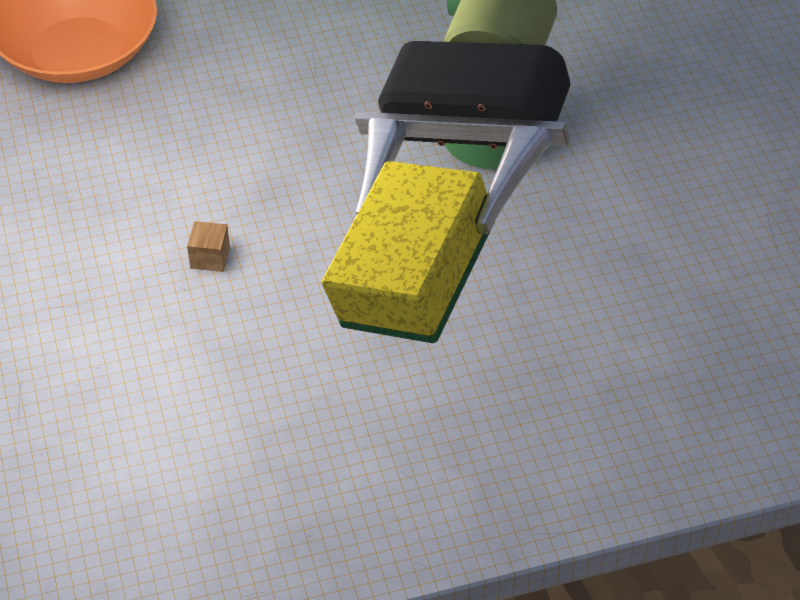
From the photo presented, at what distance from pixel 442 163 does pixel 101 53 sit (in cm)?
30.5

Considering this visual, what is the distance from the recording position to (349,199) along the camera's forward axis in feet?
4.454

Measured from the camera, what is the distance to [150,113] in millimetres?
1419

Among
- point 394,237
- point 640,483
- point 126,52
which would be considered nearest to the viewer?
point 394,237

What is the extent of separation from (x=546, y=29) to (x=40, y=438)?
0.444 meters

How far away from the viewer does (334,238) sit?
1.332m

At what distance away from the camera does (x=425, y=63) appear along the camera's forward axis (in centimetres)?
107.1

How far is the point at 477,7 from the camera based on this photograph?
107.9 cm

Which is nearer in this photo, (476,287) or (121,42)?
(476,287)

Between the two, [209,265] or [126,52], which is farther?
[126,52]

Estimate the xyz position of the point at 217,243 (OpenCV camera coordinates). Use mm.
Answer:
(-133, -41, 1296)

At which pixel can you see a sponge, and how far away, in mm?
(408, 252), 976 mm

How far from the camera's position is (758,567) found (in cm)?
191.8

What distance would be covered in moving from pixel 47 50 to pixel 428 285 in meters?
0.620

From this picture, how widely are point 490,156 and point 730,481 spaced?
0.326 metres

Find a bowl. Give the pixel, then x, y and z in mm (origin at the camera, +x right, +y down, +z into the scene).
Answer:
[73,36], at (-271, -219, 1473)

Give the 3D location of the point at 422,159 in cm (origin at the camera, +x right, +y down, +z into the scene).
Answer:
(1.8, -11.0, 138.4)

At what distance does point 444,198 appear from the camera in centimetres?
99.5

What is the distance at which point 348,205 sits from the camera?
1354mm
